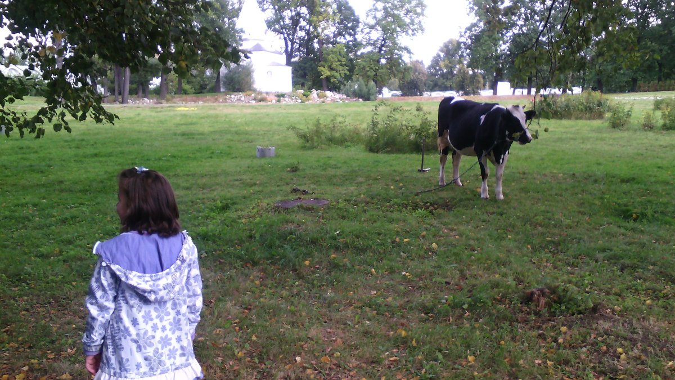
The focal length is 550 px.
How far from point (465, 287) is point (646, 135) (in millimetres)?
14519

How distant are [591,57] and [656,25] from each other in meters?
45.1

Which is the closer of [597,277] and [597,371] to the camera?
[597,371]

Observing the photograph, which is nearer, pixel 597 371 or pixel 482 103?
pixel 597 371

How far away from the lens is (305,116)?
94.0 feet

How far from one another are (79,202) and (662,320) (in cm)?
906

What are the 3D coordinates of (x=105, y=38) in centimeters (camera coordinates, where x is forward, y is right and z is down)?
(695, -295, -193)

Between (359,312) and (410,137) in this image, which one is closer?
(359,312)

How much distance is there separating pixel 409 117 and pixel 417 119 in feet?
4.76

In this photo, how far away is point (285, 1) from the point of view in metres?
76.4

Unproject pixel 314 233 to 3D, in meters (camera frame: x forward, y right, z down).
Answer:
(7.63, -0.32, 0.61)

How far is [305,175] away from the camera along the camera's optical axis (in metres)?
12.2

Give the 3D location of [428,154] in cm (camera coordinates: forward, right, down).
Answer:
(1592, 266, -103)

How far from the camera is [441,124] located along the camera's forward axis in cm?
1137

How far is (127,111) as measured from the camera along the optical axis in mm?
32781

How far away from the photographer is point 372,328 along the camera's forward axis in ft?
17.0

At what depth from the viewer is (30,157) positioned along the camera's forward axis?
14820 mm

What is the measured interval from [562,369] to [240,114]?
27256mm

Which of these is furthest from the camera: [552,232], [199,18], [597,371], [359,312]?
[199,18]

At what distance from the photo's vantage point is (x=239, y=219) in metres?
8.55

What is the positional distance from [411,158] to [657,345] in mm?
10490

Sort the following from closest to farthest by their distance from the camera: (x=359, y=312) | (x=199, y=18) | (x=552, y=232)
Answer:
(x=359, y=312), (x=552, y=232), (x=199, y=18)

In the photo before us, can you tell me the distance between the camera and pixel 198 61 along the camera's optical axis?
20.8 ft
